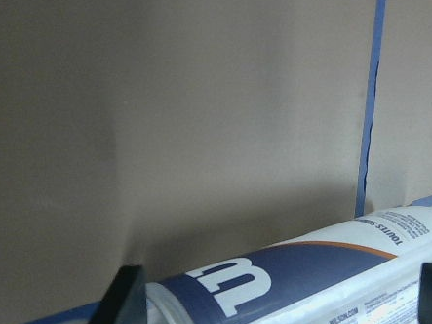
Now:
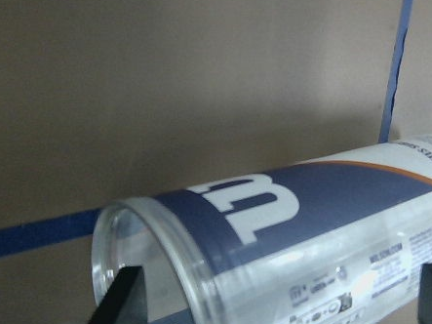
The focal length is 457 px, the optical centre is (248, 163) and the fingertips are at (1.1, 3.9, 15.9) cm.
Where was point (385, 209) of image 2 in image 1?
[343, 280]
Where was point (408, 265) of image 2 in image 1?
out of view
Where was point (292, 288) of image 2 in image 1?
out of view
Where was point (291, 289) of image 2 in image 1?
out of view
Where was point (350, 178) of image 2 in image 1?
[314, 256]
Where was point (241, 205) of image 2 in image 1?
[226, 285]
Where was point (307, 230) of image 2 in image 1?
[277, 302]
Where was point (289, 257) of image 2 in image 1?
out of view
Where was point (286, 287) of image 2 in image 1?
out of view
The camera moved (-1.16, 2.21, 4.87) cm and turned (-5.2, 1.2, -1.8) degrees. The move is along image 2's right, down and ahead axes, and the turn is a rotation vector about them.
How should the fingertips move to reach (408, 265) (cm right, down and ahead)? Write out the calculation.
Match in image 1: out of view, so can't triangulate
Estimated depth ≈ 17.4 cm
Right of the camera = (x - centre x) · depth / focal length = (408 - 248) · 17.4 / 457 = 6.1 cm
Down from the camera = (y - centre y) · depth / focal length = (265 - 163) · 17.4 / 457 = 3.9 cm
Offset = (right, down, depth) - fingertips = (6.1, 3.9, 17.4) - (1.1, 3.9, 15.9) = (5.0, 0.0, 1.5) cm
Between the fingers? no
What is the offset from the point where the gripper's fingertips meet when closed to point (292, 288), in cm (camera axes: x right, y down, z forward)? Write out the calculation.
Match in image 1: out of view, so can't triangulate
Estimated depth ≈ 14.0 cm
Right of the camera = (x - centre x) · depth / focal length = (292 - 248) · 14.0 / 457 = 1.3 cm
Down from the camera = (y - centre y) · depth / focal length = (288 - 163) · 14.0 / 457 = 3.8 cm
Offset = (right, down, depth) - fingertips = (1.3, 3.8, 14.0) - (1.1, 3.9, 15.9) = (0.2, -0.1, -1.9) cm
Between the fingers? yes
